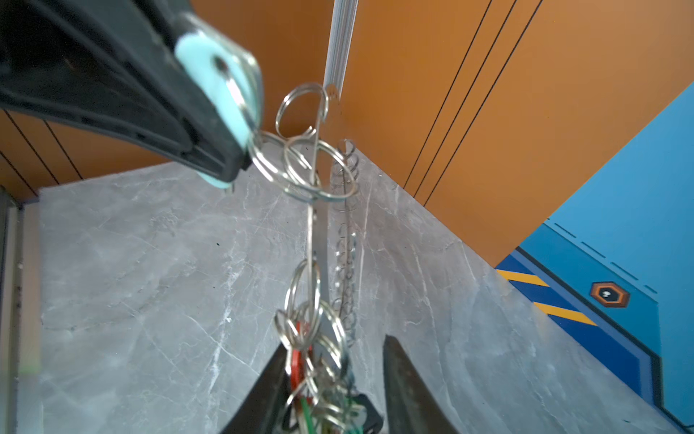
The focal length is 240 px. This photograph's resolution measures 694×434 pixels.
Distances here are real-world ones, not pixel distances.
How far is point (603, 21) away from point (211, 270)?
26.21 inches

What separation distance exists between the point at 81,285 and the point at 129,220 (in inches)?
4.81

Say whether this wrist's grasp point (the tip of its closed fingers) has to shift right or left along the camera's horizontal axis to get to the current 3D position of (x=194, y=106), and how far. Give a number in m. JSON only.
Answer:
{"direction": "left", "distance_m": 0.033}

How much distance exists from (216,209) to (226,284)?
0.165 meters

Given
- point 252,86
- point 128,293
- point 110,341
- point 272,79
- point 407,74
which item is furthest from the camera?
point 272,79

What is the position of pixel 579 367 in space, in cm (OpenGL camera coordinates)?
(41.9, -25.9, -42.5)

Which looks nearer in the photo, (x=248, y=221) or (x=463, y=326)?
(x=463, y=326)

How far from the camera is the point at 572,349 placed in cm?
44.6

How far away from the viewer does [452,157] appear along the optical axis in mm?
544

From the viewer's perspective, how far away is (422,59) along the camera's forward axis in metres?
0.530

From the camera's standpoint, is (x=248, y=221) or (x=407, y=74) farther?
(x=407, y=74)

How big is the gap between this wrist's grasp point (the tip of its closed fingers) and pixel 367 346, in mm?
326

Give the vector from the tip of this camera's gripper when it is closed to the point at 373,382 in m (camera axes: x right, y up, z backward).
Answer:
(0.052, -0.181, -0.254)

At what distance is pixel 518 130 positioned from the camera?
43.5cm

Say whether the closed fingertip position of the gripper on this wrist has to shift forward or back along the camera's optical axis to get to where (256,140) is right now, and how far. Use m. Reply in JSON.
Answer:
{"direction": "back", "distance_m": 0.029}

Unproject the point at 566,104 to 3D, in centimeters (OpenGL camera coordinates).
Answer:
(35.4, 15.2, -37.8)

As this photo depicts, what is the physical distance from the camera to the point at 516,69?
0.412 metres

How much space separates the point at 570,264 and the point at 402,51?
1.711 ft

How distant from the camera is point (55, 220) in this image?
0.419 m

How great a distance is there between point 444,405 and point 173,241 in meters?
0.498

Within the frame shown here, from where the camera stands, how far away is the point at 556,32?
36.4 centimetres

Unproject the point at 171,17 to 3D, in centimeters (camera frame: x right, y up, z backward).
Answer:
(-3.9, 4.2, -5.7)

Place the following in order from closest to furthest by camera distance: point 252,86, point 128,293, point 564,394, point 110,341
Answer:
1. point 252,86
2. point 110,341
3. point 128,293
4. point 564,394

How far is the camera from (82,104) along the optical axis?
7.0 cm

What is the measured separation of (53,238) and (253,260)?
1.043 feet

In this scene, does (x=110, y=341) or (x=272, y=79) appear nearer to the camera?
(x=110, y=341)

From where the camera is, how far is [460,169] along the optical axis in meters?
0.537
